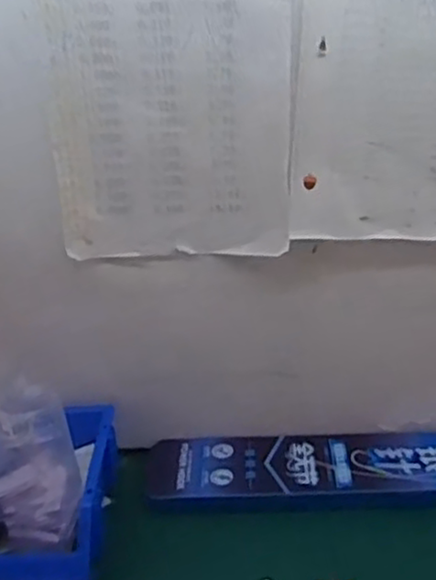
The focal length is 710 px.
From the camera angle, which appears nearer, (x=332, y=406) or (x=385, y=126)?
(x=385, y=126)

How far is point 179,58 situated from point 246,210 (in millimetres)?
147

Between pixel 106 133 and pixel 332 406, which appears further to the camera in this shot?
pixel 332 406

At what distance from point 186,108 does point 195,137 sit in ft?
0.088

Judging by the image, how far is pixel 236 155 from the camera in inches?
24.62

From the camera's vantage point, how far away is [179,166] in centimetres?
63.3

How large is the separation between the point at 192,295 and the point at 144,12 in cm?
26.5

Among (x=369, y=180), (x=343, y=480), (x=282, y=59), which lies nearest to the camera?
(x=282, y=59)

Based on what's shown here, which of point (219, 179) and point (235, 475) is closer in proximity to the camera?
point (219, 179)

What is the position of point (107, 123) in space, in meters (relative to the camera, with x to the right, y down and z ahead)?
(-0.096, -0.145, 0.614)

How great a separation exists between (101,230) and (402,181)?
28.3 cm

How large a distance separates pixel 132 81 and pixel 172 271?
0.595 feet

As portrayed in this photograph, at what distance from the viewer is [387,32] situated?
22.88 inches

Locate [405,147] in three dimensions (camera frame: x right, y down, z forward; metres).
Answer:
(0.171, -0.130, 0.630)

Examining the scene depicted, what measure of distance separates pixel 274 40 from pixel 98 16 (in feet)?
0.478

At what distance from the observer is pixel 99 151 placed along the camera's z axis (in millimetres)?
625

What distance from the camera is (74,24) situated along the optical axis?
1.897 ft

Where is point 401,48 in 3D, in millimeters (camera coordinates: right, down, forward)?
(157, -208, 588)

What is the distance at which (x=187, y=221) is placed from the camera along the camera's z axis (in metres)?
0.656

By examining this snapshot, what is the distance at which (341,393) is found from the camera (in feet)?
2.503

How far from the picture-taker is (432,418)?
77.9cm

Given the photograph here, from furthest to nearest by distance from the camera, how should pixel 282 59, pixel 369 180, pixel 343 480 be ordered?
pixel 343 480 > pixel 369 180 > pixel 282 59

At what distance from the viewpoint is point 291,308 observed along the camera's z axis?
27.55 inches
